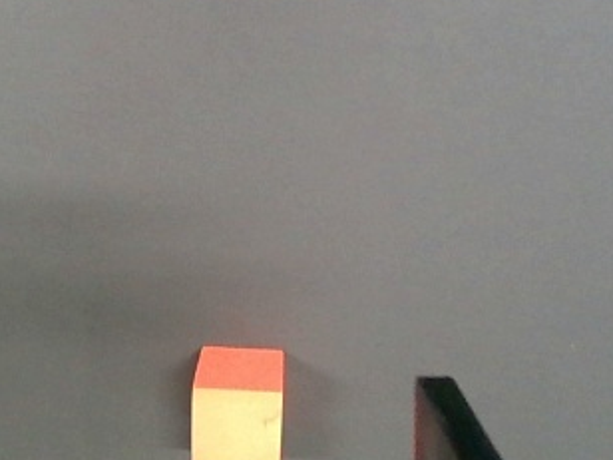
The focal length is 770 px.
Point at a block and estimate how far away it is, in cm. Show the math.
Position in the image: (239, 383)
Edges: (191, 409), (281, 413)
Size in the image = √((281 - 191)² + (413 - 409)²) = 90 px
True size ≈ 5.9 cm
Distance from the camera = focal length · true size / size in the image = 770 · 5.9 / 90 = 50.5 cm
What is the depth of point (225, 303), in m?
0.558
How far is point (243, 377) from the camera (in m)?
0.527
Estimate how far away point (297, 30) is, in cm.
52.0
